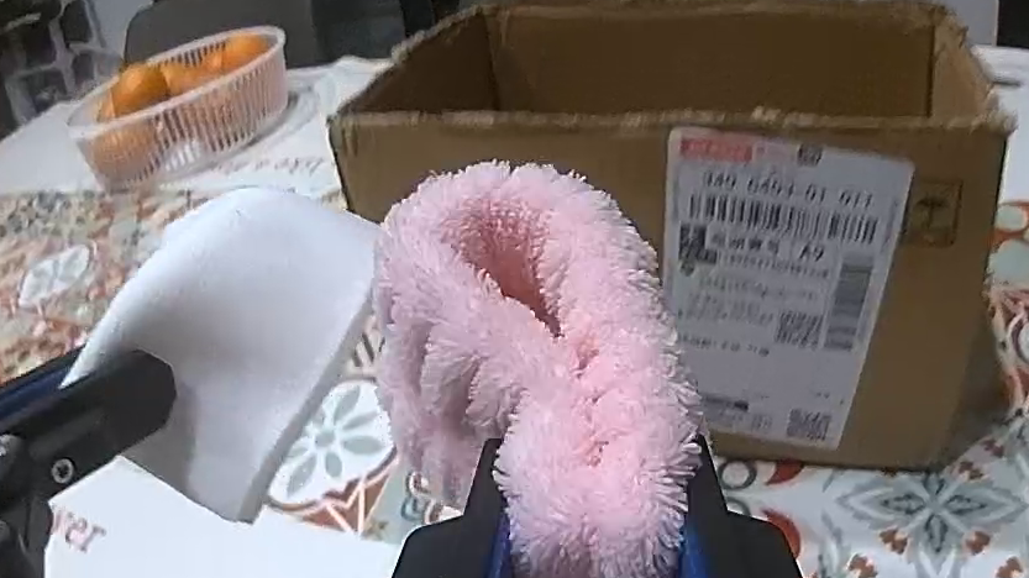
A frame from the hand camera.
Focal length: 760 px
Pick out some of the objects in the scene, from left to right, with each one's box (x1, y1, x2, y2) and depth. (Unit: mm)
white plastic basket: [68, 26, 288, 189]; 624 mm
orange fruit: [88, 124, 152, 188]; 608 mm
orange fruit: [107, 63, 170, 116]; 660 mm

